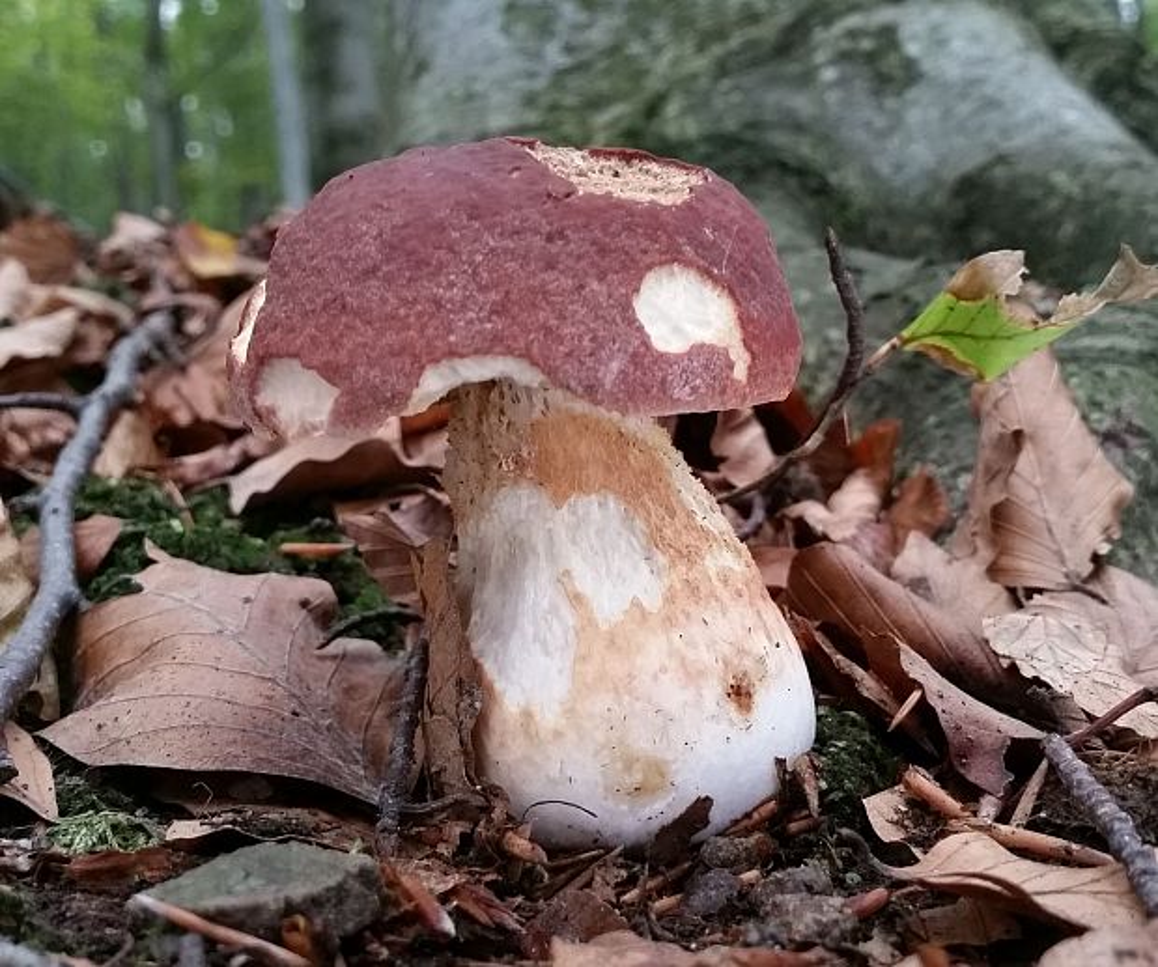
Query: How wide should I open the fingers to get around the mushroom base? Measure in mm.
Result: 57mm
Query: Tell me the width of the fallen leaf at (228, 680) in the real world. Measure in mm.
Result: 41mm
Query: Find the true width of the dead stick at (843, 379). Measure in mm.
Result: 5mm
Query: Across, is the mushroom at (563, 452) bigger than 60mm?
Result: yes
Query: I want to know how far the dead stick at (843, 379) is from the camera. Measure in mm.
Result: 415mm
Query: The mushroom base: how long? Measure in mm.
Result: 95mm
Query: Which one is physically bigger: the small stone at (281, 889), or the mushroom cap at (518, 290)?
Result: the mushroom cap
